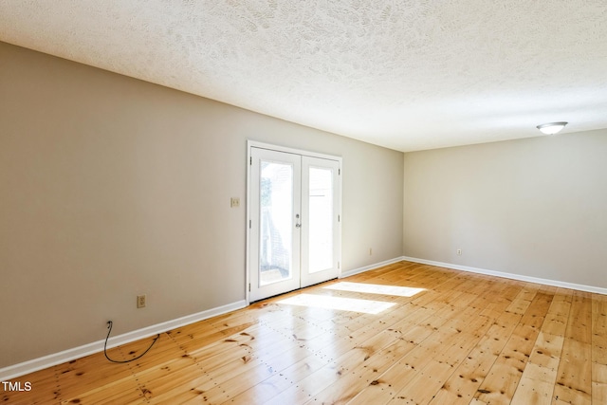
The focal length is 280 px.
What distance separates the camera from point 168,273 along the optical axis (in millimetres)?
2939

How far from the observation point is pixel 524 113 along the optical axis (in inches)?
140

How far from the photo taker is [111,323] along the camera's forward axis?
2.59m

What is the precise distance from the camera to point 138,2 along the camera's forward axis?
5.37ft

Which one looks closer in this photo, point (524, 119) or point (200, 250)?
point (200, 250)

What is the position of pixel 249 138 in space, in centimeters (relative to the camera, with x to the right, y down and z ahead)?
(-70, -84, 362)

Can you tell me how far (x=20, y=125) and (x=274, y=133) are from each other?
2520 millimetres

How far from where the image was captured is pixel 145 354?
2.48 m

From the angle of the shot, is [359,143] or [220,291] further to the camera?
[359,143]

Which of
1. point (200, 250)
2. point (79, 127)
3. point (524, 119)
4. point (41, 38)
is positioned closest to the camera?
point (41, 38)

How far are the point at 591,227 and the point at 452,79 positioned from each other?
12.5 ft

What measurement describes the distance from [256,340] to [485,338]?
2.30 metres

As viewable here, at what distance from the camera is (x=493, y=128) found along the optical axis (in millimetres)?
4285

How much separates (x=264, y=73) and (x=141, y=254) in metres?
2.11

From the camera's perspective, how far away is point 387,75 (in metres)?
2.55

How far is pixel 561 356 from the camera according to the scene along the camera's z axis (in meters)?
2.50

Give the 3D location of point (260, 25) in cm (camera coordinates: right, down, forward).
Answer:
(-28, -117, 184)

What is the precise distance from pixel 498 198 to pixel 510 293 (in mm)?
1790

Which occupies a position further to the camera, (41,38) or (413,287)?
(413,287)

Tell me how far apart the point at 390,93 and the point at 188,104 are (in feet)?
7.24

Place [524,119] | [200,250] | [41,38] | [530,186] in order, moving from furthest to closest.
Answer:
[530,186] → [524,119] → [200,250] → [41,38]

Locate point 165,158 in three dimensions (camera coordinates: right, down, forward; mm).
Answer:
(-1449, -458, 2928)

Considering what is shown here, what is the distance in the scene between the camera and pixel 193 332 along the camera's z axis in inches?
114
